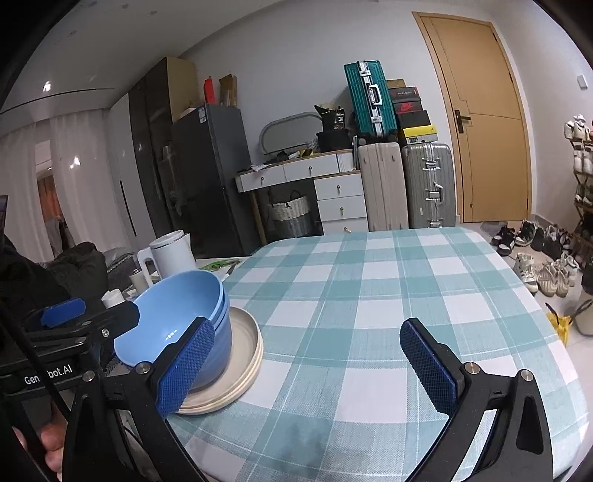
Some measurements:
**Question:** How far apart, point to point, are the plates at (241, 356) and the blue bowl at (185, 315)? Report lengths in m.
**Answer:** 0.1

**Question:** Find which of the plates at (241, 356) and the spot at (331, 170) lies farther from the camera.
**Answer:** spot at (331, 170)

**Question:** Does the blue bowl at (185, 315) fall at a range of less than 0.69 m from the camera?
**Answer:** Yep

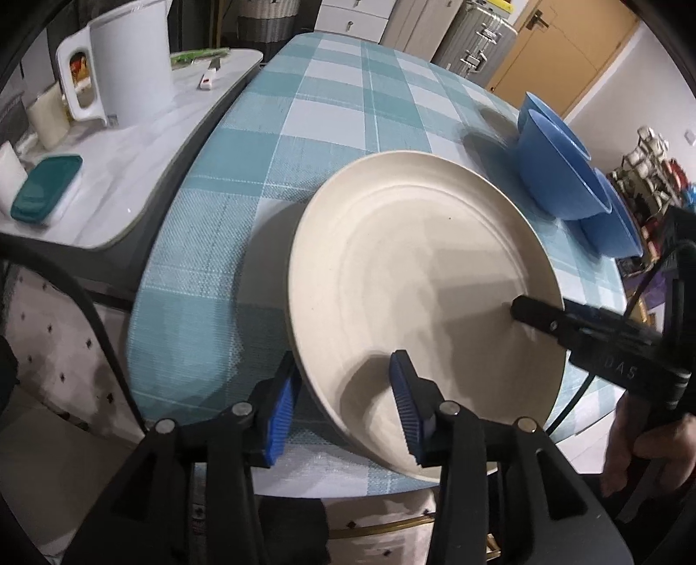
**Question:** How far apart, point to point, are the large cream plate at (426, 283) and the teal checked table at (348, 109)? Report lengths in m.
**Answer:** 0.2

**Question:** Find which of the spot at (294, 496) and the large cream plate at (426, 283) lies farther from the camera.
**Answer:** large cream plate at (426, 283)

**Question:** Does the spot at (393, 448) fall at a range of less than 0.2 m from the camera?
**Answer:** Yep

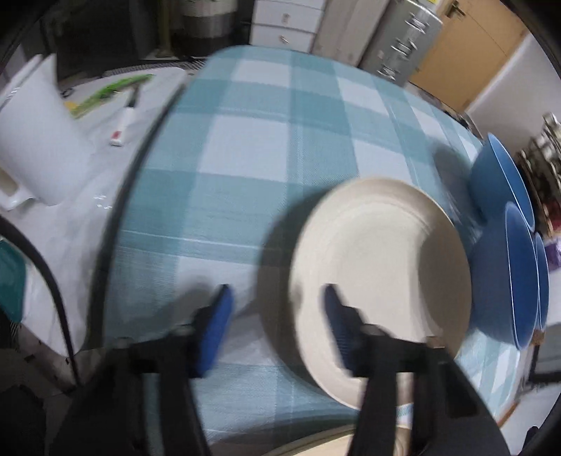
**Question:** How far apart, point to point, are the blue-and-white checked cloth at (245, 158) and the spot at (430, 107)? Report lengths in m.
**Answer:** 0.4

**Question:** Find which of the spot at (225, 58) and the blue-and-white checked cloth at (245, 158) lies farther from the camera.
**Answer:** spot at (225, 58)

**Question:** Does the spot at (388, 284) fall at a range of less than 0.07 m from the camera?
**Answer:** Nope

